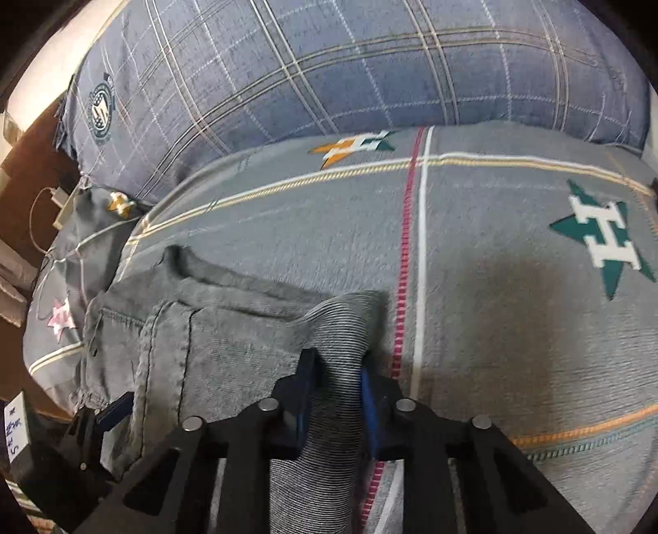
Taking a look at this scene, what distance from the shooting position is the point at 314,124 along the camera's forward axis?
287 mm

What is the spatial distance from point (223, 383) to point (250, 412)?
7.2 cm

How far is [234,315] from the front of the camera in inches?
6.10

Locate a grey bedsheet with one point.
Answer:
(494,288)

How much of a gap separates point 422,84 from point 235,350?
0.325m

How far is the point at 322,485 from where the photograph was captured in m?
0.088

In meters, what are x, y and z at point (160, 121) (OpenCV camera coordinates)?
(-0.295, -0.282, 0.284)

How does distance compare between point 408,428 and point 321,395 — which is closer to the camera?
point 408,428

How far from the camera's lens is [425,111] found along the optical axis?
23.9cm

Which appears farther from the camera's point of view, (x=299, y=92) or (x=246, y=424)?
(x=299, y=92)

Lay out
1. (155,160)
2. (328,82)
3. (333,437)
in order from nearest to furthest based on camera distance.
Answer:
(333,437) < (328,82) < (155,160)

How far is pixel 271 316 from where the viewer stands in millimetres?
154

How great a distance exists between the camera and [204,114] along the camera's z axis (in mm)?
279

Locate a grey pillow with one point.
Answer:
(62, 288)

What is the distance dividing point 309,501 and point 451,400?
8.4cm

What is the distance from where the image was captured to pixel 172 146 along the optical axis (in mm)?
326

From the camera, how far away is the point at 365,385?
0.094 m

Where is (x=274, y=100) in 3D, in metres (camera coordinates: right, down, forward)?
(-0.077, -0.245, 0.259)

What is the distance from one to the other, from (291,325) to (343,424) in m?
0.063

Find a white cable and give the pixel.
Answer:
(30, 217)
